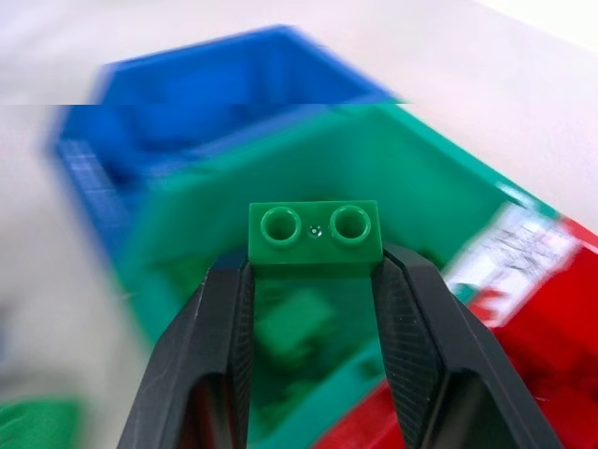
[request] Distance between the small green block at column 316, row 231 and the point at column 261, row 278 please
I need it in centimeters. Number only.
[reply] 1.9
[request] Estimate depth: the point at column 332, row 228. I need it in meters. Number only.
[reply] 0.086
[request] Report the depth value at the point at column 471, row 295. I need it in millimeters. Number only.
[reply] 134
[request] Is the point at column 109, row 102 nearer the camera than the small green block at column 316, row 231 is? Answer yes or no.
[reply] No
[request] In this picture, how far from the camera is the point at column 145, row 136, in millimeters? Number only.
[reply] 263
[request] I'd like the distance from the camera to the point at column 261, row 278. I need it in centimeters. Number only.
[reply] 9.4
